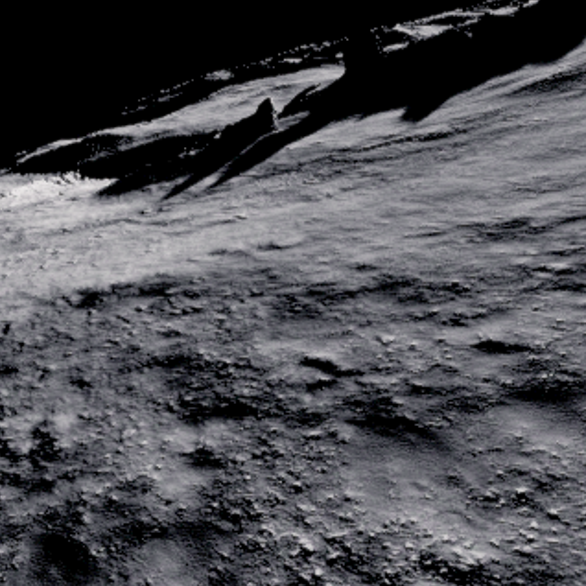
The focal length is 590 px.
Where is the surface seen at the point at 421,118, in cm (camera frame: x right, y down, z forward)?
(593, -843, 2887)

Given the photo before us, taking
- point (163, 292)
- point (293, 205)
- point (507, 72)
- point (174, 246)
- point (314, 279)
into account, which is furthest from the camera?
point (507, 72)

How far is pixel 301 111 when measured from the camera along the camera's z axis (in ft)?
152

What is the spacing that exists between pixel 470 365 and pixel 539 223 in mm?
5244

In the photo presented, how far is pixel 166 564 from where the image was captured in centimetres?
651

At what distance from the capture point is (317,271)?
42.3 feet

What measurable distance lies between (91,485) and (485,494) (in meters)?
4.71

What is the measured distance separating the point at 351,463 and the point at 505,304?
12.6 ft

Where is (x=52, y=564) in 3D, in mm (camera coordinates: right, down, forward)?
(-2762, 3051, 6823)

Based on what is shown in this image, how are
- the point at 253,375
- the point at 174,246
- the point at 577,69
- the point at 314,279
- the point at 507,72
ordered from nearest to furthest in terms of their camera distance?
1. the point at 253,375
2. the point at 314,279
3. the point at 174,246
4. the point at 577,69
5. the point at 507,72

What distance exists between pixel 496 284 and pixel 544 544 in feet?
17.0

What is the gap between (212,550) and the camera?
656 cm

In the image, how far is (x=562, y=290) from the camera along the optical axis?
31.7 feet

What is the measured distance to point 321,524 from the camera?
6.58m

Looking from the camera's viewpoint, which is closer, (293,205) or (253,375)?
(253,375)

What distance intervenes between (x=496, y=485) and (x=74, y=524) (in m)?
4.74

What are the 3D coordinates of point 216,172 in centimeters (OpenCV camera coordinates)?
(-421, -662, 3139)

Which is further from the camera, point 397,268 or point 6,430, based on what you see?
point 397,268

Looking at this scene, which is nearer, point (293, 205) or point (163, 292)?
point (163, 292)

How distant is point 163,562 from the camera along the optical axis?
21.4ft

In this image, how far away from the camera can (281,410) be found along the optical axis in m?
8.53

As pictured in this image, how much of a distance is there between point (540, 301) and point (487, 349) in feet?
4.82

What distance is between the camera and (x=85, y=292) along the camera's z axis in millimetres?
15504
